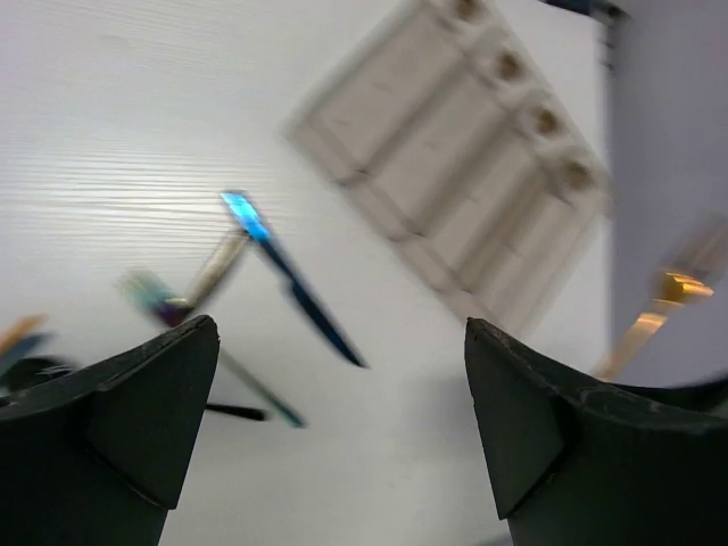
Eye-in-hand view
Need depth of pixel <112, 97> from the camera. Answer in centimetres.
36.4
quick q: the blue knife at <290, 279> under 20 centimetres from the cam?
No.
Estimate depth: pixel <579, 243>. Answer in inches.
22.5
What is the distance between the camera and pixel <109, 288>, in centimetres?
36.5
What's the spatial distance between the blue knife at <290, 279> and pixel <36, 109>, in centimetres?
24.3
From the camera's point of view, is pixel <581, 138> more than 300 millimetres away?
Yes.
